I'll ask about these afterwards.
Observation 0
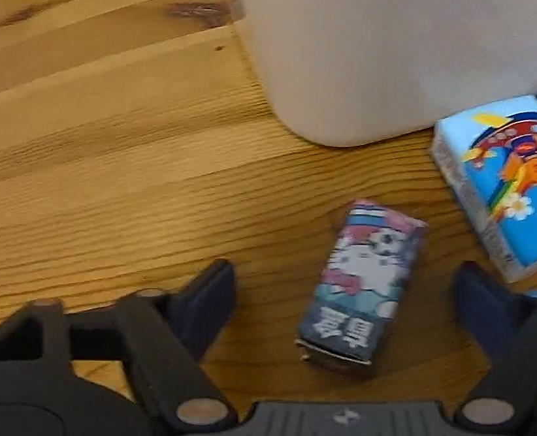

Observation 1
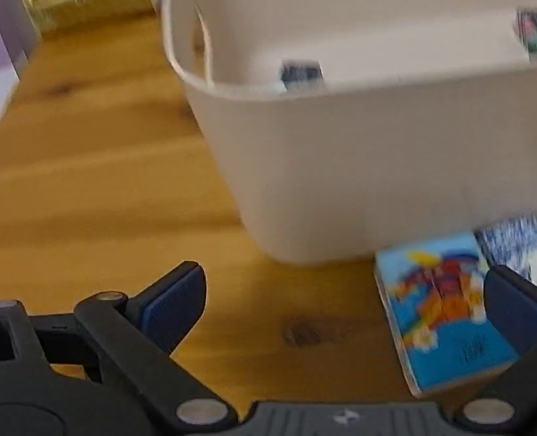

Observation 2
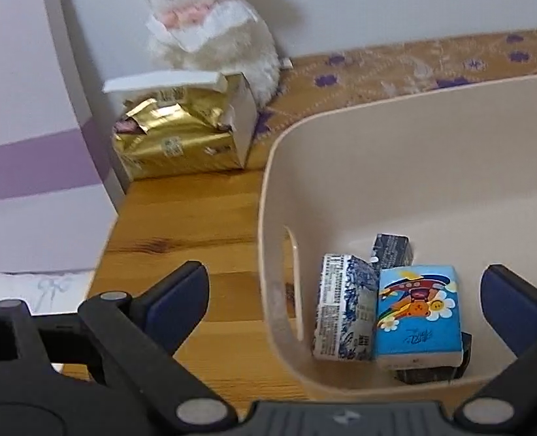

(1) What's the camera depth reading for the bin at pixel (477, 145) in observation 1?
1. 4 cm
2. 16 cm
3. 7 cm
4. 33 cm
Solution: 2
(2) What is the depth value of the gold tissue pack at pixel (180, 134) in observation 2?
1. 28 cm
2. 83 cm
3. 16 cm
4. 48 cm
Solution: 4
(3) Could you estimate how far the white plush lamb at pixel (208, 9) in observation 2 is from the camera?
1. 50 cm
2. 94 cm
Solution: 1
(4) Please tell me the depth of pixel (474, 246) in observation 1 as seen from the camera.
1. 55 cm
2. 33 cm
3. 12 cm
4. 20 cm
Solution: 4
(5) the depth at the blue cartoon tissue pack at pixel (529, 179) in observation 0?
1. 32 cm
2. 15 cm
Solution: 2
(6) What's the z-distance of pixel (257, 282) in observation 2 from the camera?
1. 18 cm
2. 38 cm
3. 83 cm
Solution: 2
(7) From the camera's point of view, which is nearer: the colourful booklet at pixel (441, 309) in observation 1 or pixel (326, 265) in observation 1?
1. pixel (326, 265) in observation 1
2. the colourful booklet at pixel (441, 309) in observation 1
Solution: 2
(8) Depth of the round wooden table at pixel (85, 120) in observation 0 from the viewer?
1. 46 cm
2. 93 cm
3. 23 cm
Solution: 3
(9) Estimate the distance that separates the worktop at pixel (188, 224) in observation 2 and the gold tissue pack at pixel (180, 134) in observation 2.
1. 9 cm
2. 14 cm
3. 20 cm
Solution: 1
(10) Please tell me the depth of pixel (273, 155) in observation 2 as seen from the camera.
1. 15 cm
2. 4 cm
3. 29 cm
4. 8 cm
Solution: 3
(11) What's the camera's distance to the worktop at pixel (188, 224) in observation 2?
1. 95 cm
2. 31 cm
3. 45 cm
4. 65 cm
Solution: 3
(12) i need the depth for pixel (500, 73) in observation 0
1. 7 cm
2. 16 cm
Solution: 2
